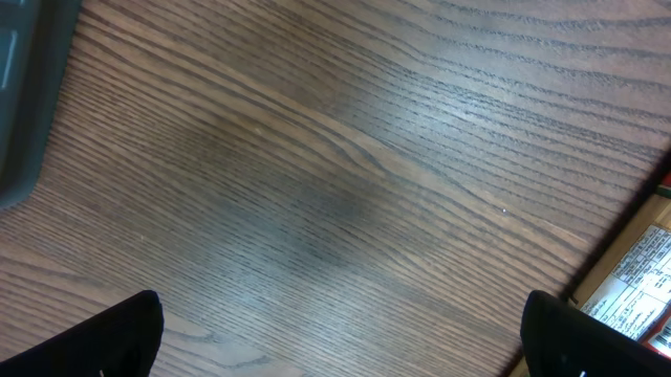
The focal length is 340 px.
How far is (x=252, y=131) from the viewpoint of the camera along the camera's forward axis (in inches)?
7.56

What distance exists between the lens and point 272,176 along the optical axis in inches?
7.79

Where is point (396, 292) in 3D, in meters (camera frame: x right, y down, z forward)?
(0.038, 0.065, 0.213)

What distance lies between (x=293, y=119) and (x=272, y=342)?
0.482 feet

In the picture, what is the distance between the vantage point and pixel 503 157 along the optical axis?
190 mm

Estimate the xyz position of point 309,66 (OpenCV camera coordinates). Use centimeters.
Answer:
(-1.4, -6.6, 18.2)

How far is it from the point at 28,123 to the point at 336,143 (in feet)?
0.539

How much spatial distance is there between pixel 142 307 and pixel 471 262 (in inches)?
7.03

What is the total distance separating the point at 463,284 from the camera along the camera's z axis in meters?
0.210

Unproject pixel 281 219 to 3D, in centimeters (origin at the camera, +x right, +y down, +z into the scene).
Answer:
(-3.3, 1.8, 20.4)

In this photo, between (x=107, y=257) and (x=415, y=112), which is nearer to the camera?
(x=415, y=112)

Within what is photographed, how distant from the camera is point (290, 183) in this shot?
0.198 metres

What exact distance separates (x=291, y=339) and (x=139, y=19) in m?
0.210

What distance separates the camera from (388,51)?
0.587ft

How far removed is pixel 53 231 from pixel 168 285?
7.8 cm

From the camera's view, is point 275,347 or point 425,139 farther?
point 275,347

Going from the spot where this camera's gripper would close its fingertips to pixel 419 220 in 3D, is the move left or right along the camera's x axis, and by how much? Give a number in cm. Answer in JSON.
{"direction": "right", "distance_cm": 5.0}

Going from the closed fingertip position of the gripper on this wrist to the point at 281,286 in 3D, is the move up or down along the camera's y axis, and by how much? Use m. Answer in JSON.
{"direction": "down", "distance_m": 0.028}

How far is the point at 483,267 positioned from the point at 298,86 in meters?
0.153

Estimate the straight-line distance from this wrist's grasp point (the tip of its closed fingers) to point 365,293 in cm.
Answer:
12.5

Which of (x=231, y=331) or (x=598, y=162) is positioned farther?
(x=231, y=331)

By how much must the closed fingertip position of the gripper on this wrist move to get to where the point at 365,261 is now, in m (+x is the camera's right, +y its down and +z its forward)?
(0.018, 0.010, 0.113)

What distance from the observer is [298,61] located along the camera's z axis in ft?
0.597

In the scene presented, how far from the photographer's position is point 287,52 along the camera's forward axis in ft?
0.594

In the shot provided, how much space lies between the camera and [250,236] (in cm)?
20.8
